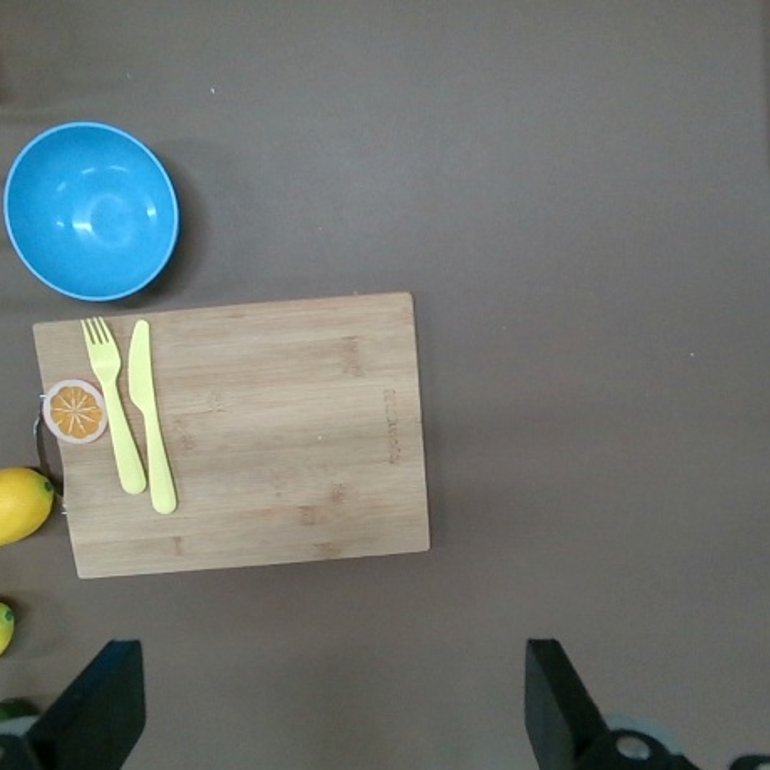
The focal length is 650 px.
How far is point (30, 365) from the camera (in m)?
0.575
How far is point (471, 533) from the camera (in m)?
0.614
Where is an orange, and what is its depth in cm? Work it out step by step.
Position in the image: (76, 417)
Endpoints: (75, 379), (75, 442)
Size in pixels = 442 − 379 = 63 px
True size ≈ 5.6 cm
Depth = focal length × true size ÷ size in pixels = 650 × 5.6 ÷ 63 = 57.8 cm
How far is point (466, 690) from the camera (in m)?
0.644
